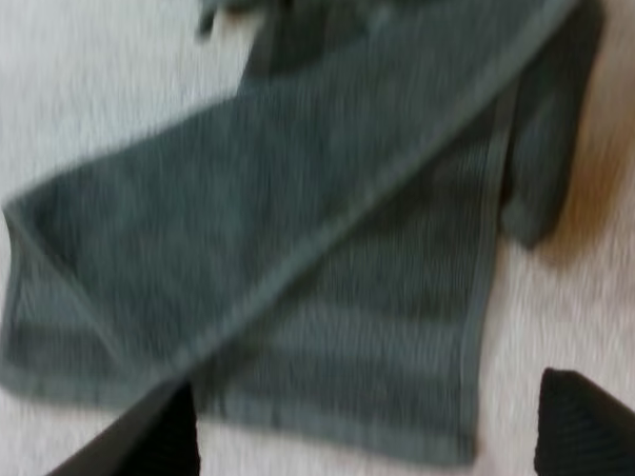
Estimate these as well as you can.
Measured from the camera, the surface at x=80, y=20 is 16 inches away.
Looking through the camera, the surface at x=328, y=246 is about 13 inches away.
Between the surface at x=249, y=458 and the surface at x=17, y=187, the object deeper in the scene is the surface at x=17, y=187.
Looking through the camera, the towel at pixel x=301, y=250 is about 13 inches away.
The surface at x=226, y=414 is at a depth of 13 inches.
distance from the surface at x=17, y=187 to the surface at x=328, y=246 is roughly 8 inches
